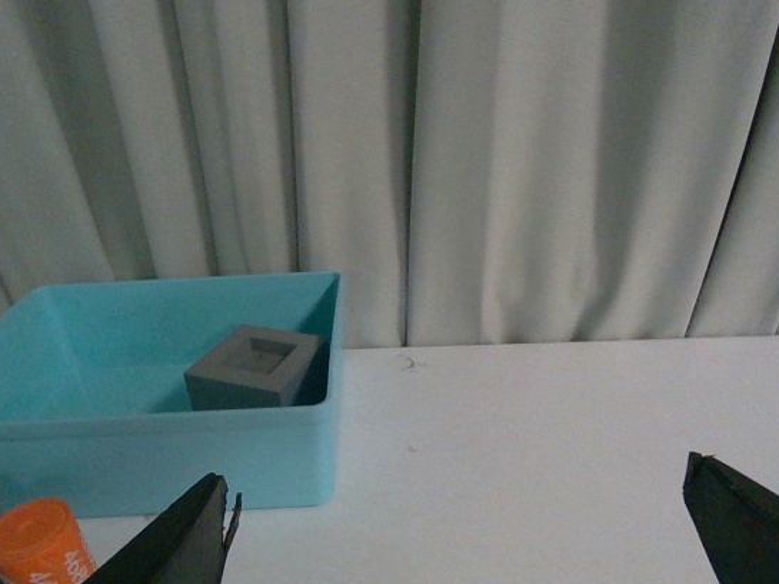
<question>How far must the end effector move forward until its tips are level with the cylinder?</question>
<answer>0.138 m</answer>
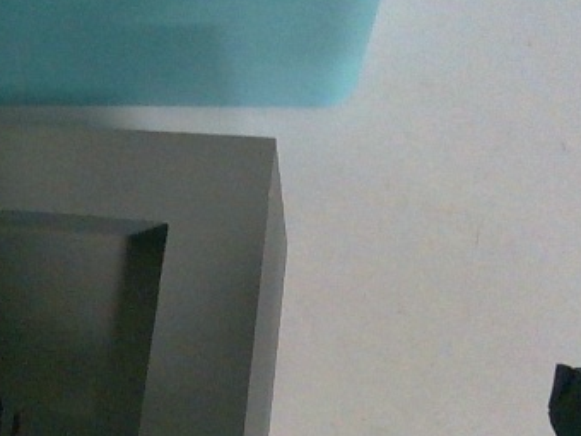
<question>How far must the end effector move forward until its tips are level with the blue box at pixel (24, 14)?</question>
<answer>0.107 m</answer>
